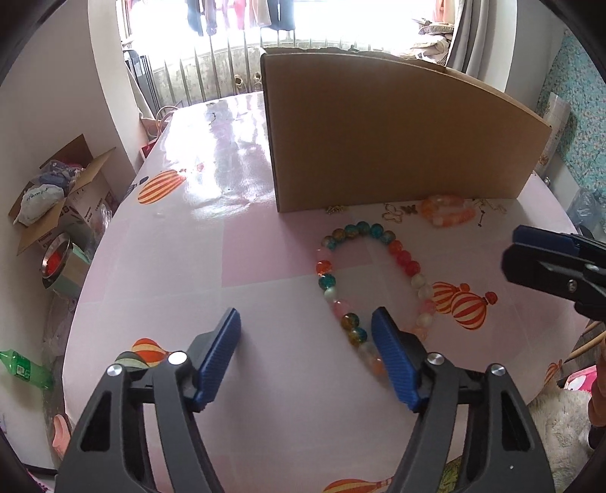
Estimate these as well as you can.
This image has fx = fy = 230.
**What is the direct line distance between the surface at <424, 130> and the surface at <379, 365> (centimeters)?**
Around 17.3cm, point to point.

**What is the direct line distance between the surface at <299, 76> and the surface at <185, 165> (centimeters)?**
Around 20.1cm, point to point.

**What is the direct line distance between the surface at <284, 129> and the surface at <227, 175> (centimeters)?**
Around 11.2cm, point to point.

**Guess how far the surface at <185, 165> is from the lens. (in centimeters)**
About 24.9cm.

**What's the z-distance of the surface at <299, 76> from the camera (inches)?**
Depth: 4.4in.

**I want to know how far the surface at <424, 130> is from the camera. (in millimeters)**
148mm.

